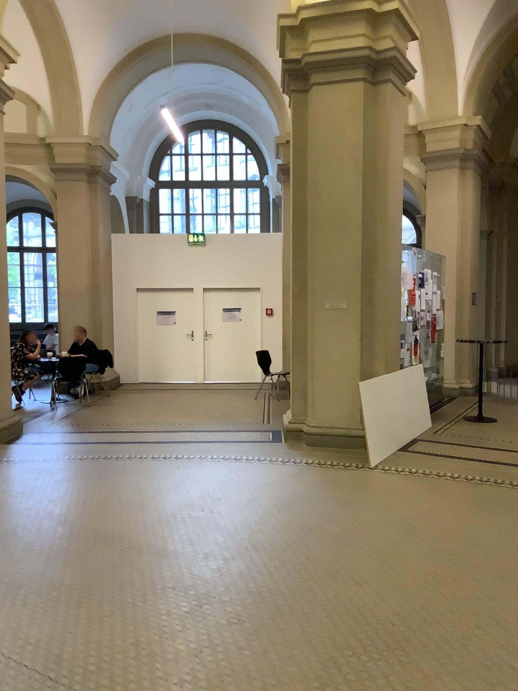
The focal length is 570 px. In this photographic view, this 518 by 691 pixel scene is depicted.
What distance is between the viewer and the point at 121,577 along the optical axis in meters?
3.27

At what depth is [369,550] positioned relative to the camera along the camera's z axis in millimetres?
3629

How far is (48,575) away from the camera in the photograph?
3305 millimetres

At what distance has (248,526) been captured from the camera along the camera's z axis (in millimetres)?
4035

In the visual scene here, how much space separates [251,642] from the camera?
2.64 m

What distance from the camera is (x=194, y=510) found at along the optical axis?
435cm

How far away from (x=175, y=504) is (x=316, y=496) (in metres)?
1.12

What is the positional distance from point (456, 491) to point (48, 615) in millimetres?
3279

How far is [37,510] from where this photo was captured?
14.3 feet

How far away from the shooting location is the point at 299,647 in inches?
102

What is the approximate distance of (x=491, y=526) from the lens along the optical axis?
4035 millimetres

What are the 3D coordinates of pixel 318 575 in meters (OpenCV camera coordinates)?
(0.33, 1.33, 3.30)

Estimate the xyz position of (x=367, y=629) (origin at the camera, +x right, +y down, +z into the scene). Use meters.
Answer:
(0.51, 1.36, 2.75)

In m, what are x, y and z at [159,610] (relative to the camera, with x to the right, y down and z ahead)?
(-0.51, 1.36, 2.93)
